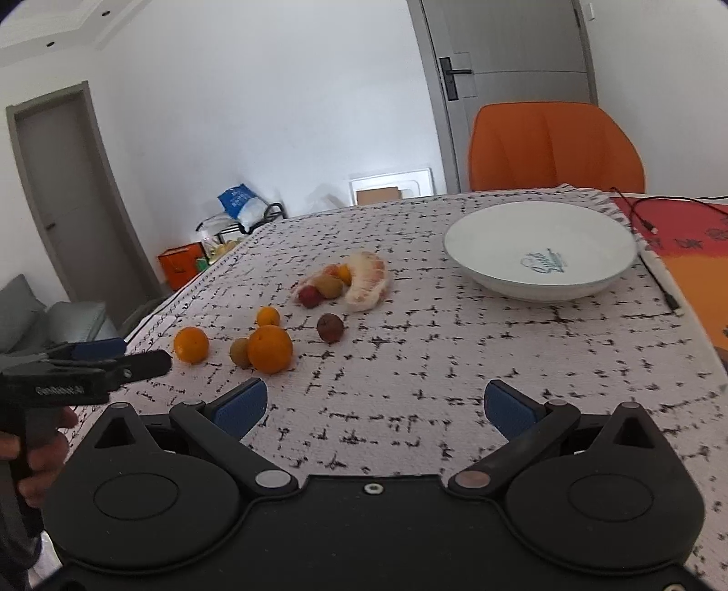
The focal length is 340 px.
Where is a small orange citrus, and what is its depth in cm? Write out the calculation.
Location: (271, 345)
Edge pixels: (270, 325), (270, 374)
Size in pixels = 374 - 325 = 49 px
Actual size ≈ 4.2 cm
Depth = focal length × actual size / size in pixels = 340 × 4.2 / 49 = 29.1 cm
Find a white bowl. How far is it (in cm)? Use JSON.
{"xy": [532, 251], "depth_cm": 35.1}
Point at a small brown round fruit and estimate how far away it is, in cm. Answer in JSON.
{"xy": [239, 349], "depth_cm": 28.7}
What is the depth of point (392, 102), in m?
1.55
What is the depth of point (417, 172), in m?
1.71
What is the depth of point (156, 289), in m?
2.48
